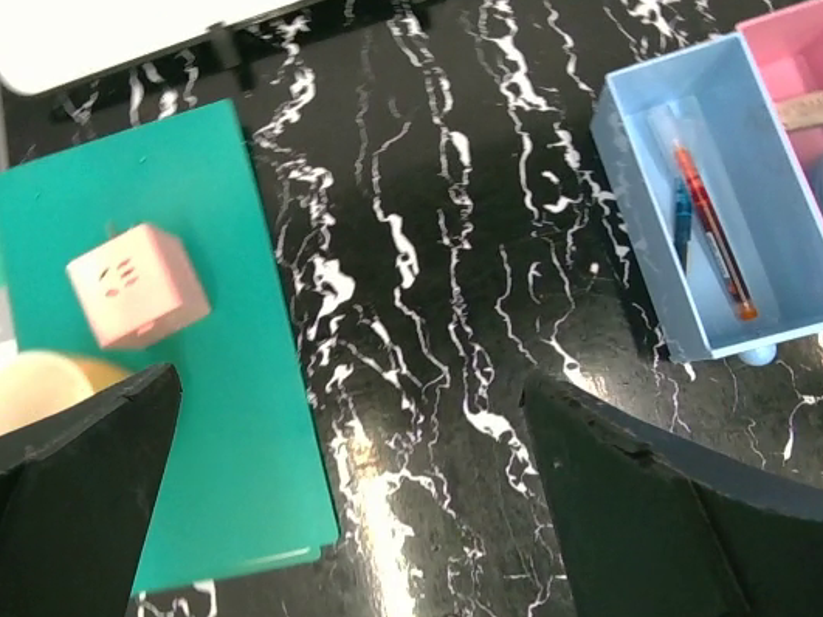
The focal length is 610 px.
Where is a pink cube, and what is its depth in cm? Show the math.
Location: (137, 282)
Edge pixels: (85, 314), (189, 262)
Size in the image = √((189 - 85)² + (314 - 262)²) = 116 px
Physical size ≈ 7.5 cm
Depth = focal length × physical size / size in the image = 610 × 7.5 / 116 = 39.4 cm
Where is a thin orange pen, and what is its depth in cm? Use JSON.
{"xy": [712, 233], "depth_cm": 37.4}
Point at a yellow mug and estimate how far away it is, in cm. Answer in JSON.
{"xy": [24, 391], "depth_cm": 33.6}
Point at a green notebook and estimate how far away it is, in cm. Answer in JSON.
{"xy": [194, 399], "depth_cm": 41.9}
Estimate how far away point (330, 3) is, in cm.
45.5
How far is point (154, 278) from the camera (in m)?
0.375
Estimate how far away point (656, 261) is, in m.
0.355
